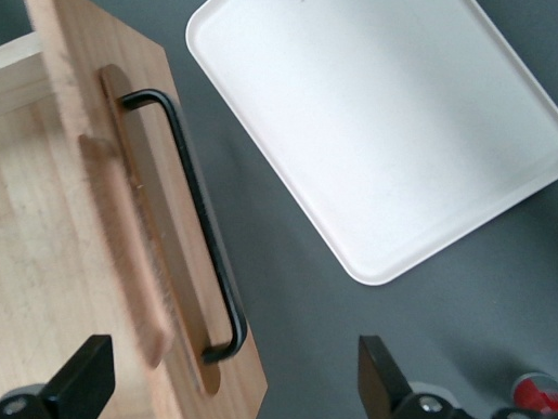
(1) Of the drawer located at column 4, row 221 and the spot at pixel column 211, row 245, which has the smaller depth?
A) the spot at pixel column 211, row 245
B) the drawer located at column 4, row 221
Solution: A)
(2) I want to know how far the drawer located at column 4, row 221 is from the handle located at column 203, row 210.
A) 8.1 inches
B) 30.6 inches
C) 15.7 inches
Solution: A)
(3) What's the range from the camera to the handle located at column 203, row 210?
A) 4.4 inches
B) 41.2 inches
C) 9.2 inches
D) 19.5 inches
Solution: C)
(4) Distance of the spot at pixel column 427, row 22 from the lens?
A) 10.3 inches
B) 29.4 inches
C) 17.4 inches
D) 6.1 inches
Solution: C)
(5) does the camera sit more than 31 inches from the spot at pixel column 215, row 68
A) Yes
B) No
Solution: B)
